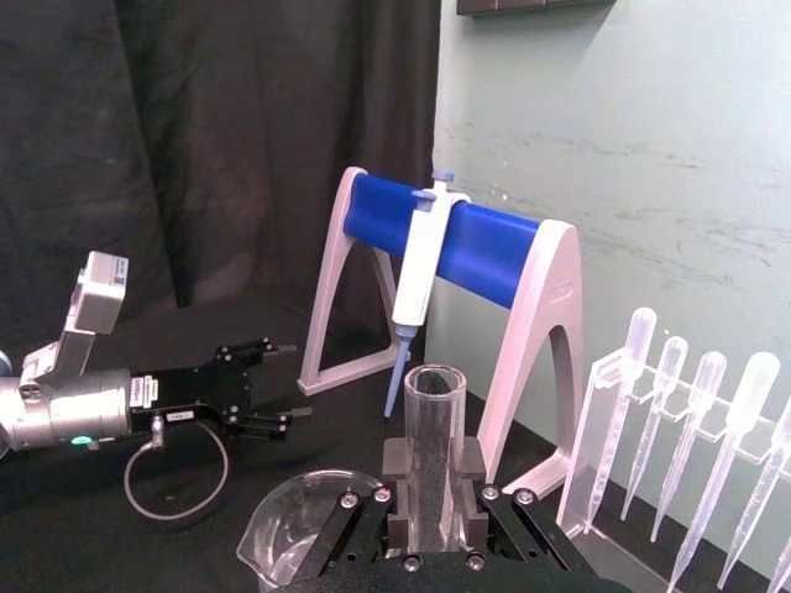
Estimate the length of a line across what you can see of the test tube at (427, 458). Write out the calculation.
Physical size ≈ 1.5 cm
Endpoints: (408, 459), (462, 458)
Apparent size = sqrt((462 - 408)^2 + (459 - 458)^2) = 54 px
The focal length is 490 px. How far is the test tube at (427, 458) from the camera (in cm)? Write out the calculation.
Distance from the camera = focal length * physical size / apparent size = 490 * 1.5 / 54 = 13.6 cm
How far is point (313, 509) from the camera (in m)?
0.340
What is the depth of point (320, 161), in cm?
87.5
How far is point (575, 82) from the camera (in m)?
0.712
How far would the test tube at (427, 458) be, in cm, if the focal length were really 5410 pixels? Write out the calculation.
Distance from the camera = focal length * physical size / apparent size = 5410 * 1.5 / 54 = 150.3 cm
